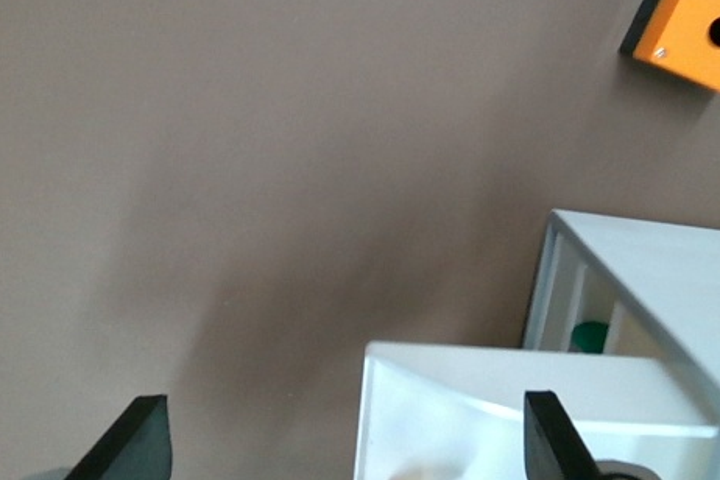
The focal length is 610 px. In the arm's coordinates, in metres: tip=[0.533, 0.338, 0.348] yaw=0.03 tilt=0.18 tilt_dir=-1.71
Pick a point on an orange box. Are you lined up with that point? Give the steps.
Orange box: pixel (711, 25)
Going straight down, the gripper lands at: (382, 134)
Error right in the image: about 0.235 m
Error up in the image: about 0.089 m
Image right, in the arm's axes = (cos(yaw), sin(yaw)) = (cos(0.03), sin(0.03)) = (1.000, 0.030)
Image up, in the arm's axes = (-sin(yaw), cos(yaw)) = (-0.030, 1.000)
Move = error right * image right + error up * image up = 0.235 * (1.000, 0.030) + 0.089 * (-0.030, 1.000) = (0.232, 0.096) m
Target = tip + move = (0.533, 0.338) + (0.232, 0.096) = (0.765, 0.434) m
Distance to move = sqrt(0.232^2 + 0.096^2) = 0.251 m
Lined up (within 0.02 m)? 0.251 >= 0.02, so no
